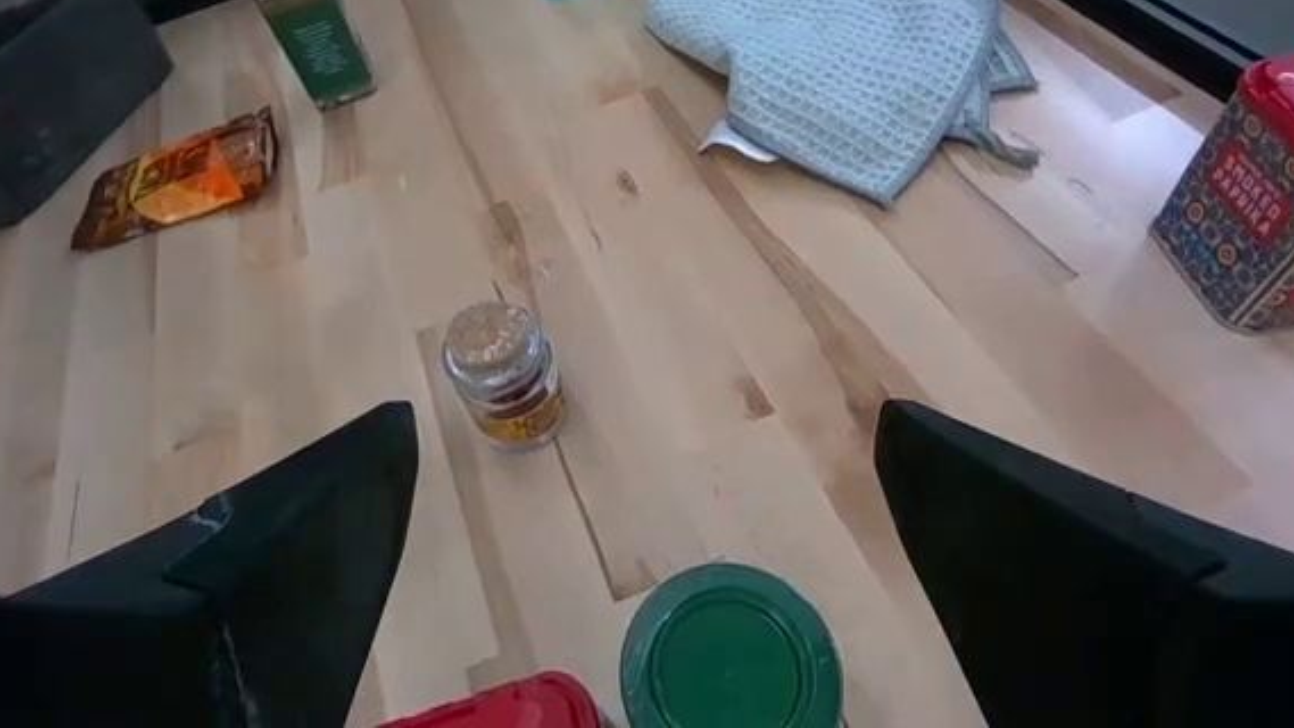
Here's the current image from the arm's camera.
With the gripper opened to 5 centimetres, will the tiny grey-lidded jar at pixel (499, 365) fit between the fingers?
[A] Yes
[B] No
-> A
